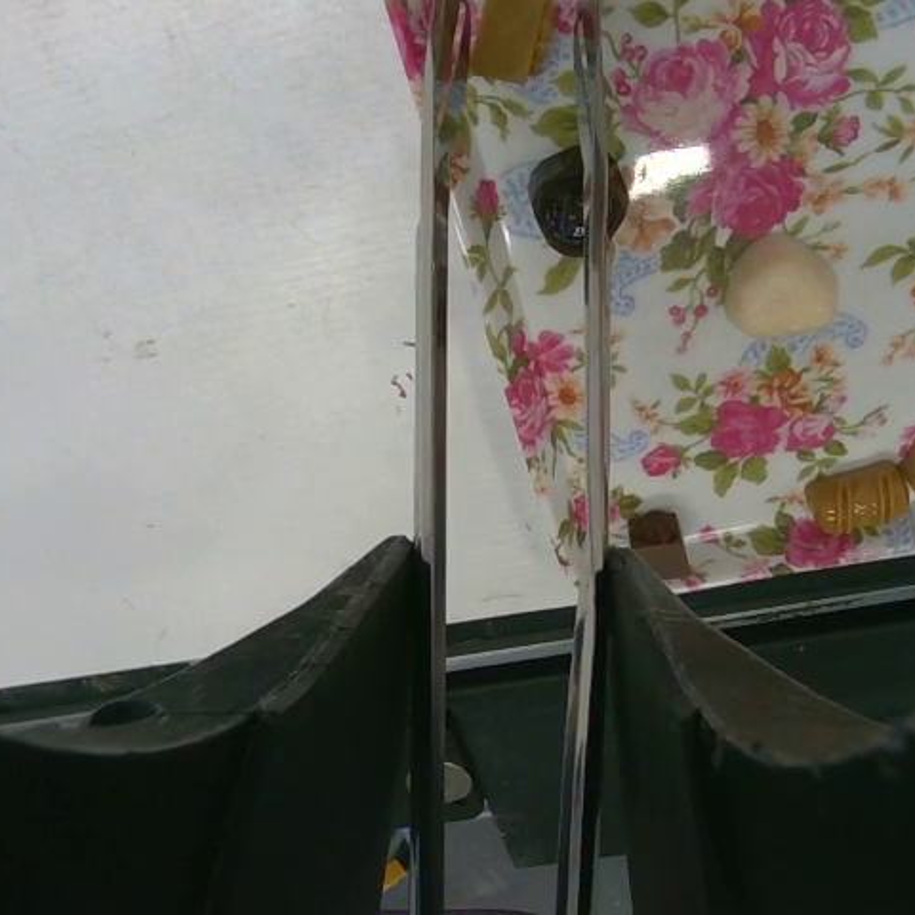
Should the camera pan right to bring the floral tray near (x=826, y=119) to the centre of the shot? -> Yes.
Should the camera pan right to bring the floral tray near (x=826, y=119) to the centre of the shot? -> Yes.
